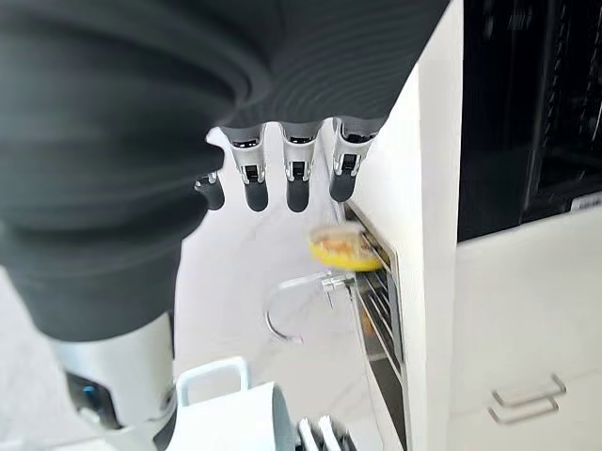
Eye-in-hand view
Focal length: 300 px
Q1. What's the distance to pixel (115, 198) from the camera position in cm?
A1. 5.4 cm

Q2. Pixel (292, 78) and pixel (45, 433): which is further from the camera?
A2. pixel (45, 433)

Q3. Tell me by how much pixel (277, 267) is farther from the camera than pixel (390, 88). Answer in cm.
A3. 73.8 cm

